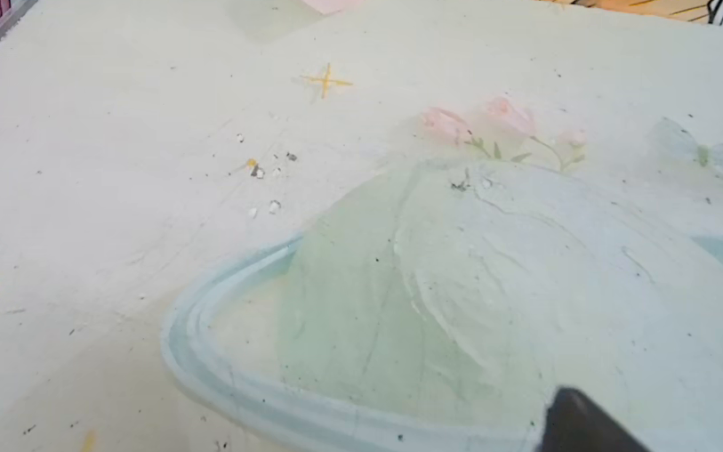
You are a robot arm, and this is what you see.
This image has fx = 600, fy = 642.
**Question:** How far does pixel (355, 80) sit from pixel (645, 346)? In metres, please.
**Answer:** Close to 0.181 metres.

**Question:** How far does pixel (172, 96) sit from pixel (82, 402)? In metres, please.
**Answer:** Close to 0.164 metres.

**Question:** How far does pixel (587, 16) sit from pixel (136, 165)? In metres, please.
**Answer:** Close to 0.313 metres.

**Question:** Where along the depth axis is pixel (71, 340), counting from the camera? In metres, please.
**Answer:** 0.227 metres or so.

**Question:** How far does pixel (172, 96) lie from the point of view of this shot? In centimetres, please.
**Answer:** I'd say 32.0 centimetres.

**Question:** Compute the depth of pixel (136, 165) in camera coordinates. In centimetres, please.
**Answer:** Roughly 28.4 centimetres.

